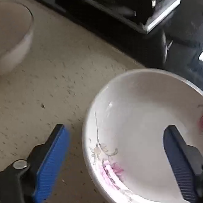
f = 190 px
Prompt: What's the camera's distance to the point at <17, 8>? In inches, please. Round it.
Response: I'd estimate 8 in.

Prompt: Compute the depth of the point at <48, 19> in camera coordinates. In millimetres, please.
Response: About 277 mm.

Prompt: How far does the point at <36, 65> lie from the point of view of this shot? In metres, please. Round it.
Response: Close to 0.23 m.

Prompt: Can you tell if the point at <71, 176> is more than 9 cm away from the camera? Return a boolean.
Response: true

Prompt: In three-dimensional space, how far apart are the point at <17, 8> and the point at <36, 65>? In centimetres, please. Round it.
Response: Roughly 8 cm.

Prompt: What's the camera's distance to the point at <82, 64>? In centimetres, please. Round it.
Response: 24 cm from the camera.

